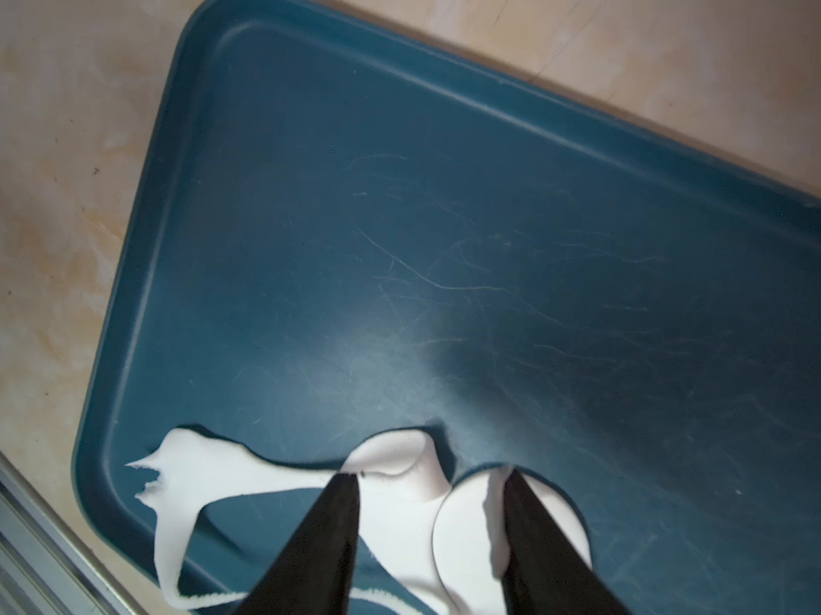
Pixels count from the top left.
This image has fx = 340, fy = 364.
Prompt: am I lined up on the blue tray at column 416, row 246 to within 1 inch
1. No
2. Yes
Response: 1.

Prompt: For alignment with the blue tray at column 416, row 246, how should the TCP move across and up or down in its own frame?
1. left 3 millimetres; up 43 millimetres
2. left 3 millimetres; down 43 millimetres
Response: 1.

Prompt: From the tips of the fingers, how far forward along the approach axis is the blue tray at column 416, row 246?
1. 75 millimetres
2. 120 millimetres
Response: 1.

